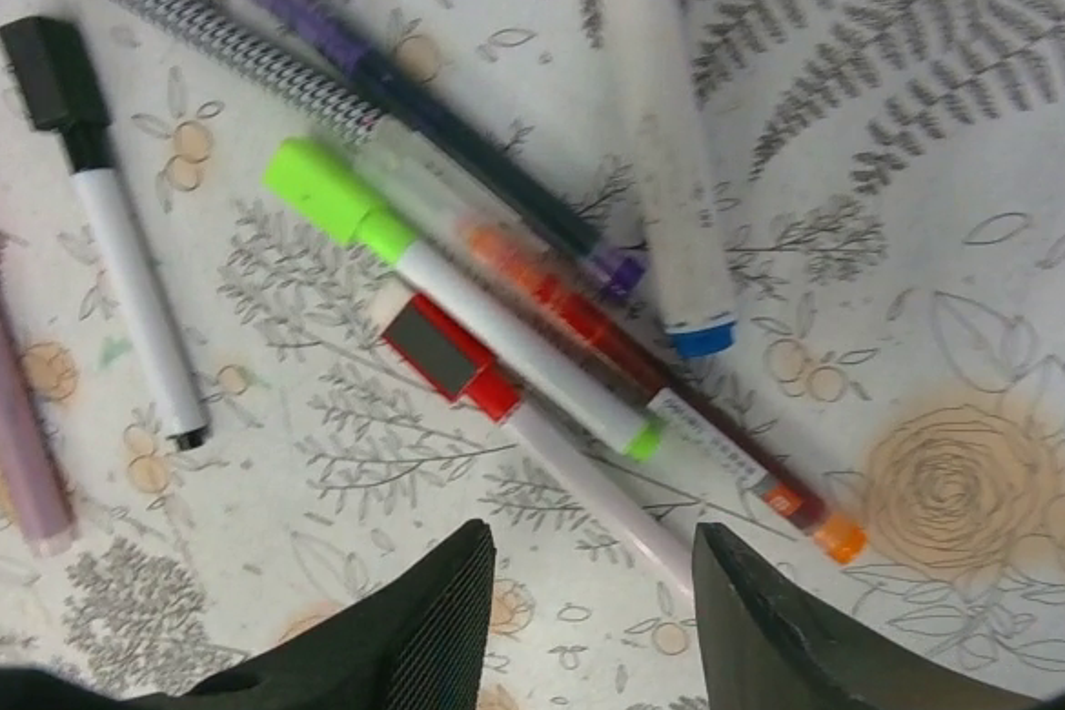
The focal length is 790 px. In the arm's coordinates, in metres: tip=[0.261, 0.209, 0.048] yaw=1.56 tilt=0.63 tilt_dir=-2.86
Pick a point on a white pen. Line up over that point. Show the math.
White pen: pixel (40, 40)
Where the gripper would land: (632, 466)
Offset right in the image ≈ -0.134 m
Offset up in the image ≈ 0.099 m
Image right, in the arm's axes = (cos(yaw), sin(yaw)) = (cos(1.56), sin(1.56)) = (0.011, 1.000)
Image up, in the arm's axes = (-sin(yaw), cos(yaw)) = (-1.000, 0.011)
Move = offset right * image right + offset up * image up = -0.134 * (0.011, 1.000) + 0.099 * (-1.000, 0.011) = (-0.100, -0.133) m
New position = tip + move = (0.261, 0.209) + (-0.100, -0.133) = (0.161, 0.076) m
Distance to move = sqrt((-0.100)^2 + (-0.133)^2) = 0.166 m
Lined up before the move (within 0.02 m)? 0.166 >= 0.02, so no
